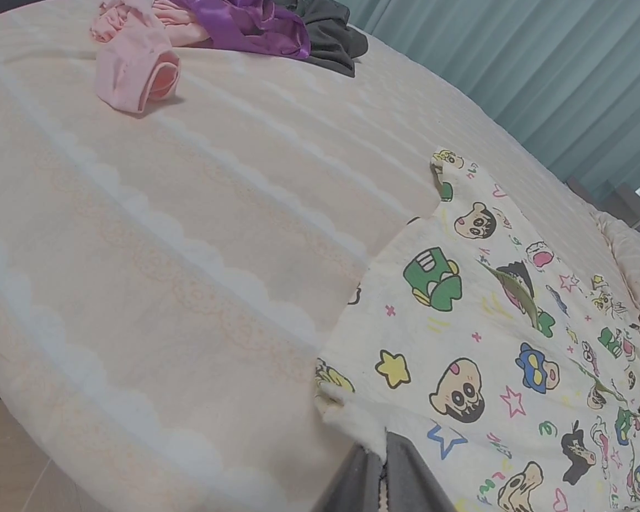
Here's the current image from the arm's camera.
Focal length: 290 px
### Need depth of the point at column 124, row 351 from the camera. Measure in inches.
4.3 inches

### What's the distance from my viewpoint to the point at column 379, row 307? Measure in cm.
15.8 centimetres

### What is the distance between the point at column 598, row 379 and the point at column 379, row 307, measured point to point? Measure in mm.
282 millimetres

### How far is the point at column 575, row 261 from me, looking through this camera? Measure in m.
0.401 metres

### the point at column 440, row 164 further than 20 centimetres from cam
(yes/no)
yes

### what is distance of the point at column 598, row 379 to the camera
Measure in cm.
19.4 centimetres

